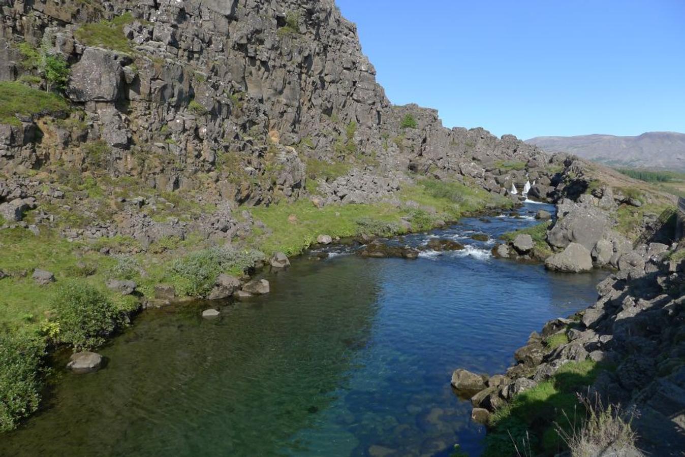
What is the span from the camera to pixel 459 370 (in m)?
24.3

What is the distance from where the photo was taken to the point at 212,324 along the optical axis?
32.0 meters

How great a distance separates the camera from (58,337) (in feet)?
87.1

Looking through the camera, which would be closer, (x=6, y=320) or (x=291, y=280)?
(x=6, y=320)

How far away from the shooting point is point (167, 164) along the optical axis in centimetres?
5097

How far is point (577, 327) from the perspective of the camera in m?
27.9

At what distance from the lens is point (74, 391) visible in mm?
22406

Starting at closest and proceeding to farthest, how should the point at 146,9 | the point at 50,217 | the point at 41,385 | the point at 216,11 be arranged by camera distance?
the point at 41,385, the point at 50,217, the point at 146,9, the point at 216,11

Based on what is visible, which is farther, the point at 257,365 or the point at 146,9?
the point at 146,9

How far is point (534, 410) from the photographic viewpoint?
18172mm

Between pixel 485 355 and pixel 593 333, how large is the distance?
263 inches

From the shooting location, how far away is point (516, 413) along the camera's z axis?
61.3 feet

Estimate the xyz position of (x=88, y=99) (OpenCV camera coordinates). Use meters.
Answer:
(-29.67, -15.09, 47.44)

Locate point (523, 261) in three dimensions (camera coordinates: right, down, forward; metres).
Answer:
(23.32, 4.23, 52.50)

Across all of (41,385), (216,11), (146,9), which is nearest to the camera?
(41,385)

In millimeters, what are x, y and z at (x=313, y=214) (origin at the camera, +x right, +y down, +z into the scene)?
(-4589, -2234, 65000)

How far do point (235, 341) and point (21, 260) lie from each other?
18791 mm

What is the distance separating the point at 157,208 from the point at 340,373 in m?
31.6

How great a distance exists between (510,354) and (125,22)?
209ft

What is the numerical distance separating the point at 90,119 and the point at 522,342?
50539 mm

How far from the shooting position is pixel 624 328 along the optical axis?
2045 centimetres

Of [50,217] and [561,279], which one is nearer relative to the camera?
[50,217]

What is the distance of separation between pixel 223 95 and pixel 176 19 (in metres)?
12.9
